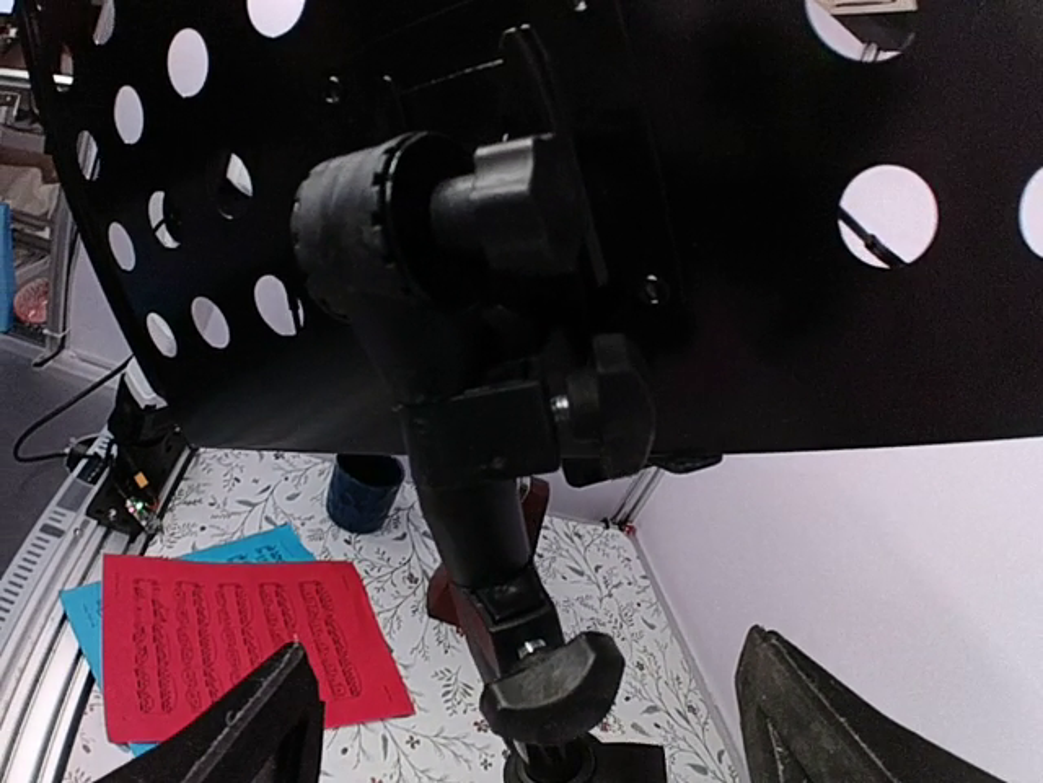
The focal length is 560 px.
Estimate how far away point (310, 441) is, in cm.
20.1
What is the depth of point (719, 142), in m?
0.097
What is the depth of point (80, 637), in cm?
36.4
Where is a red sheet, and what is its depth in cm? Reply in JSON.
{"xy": [189, 627], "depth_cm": 44.2}
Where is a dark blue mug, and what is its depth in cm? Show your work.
Location: (367, 482)
Edge pixels: (329, 483), (394, 501)
Size in pixels = sqrt((394 - 329)^2 + (501 - 483)^2) = 67 px
Real size: about 8.4 cm
Depth = focal length * real size / size in pixels = 560 * 8.4 / 67 = 70.2 cm
